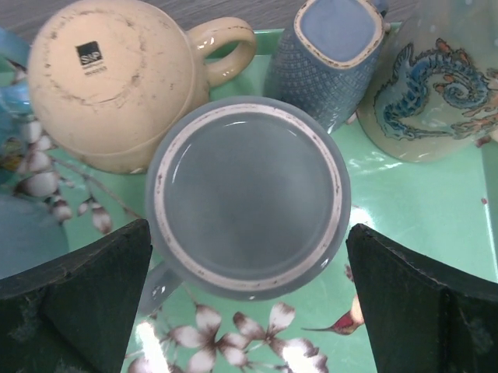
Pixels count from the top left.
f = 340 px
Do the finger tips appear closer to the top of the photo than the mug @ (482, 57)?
No.

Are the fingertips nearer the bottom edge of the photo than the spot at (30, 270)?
No.

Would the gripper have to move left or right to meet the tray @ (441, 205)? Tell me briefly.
Hmm, right.

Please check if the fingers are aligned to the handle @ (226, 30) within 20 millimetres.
No

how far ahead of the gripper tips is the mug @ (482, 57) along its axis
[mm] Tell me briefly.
It's 48 millimetres.

